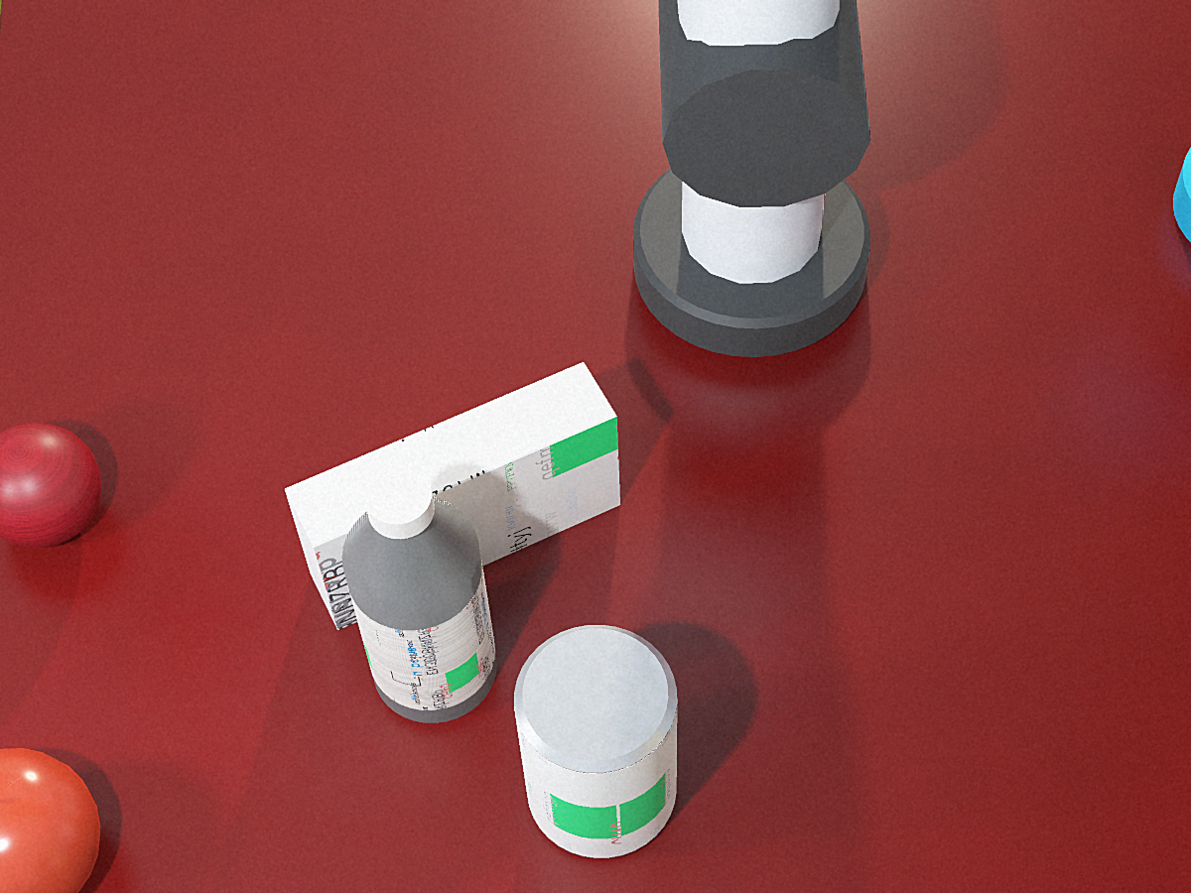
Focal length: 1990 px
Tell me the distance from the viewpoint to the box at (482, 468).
Its depth is about 99.3 centimeters.

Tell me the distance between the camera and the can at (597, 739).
88.6 centimeters from the camera.

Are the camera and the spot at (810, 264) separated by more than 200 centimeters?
no

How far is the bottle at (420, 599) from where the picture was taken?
Its depth is about 91.3 centimeters.

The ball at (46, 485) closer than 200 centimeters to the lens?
yes

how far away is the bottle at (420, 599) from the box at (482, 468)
It comes to 10.2 centimeters.

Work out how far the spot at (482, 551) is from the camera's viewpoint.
Depth: 105.0 centimeters.

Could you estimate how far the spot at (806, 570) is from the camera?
That's 105.6 centimeters.

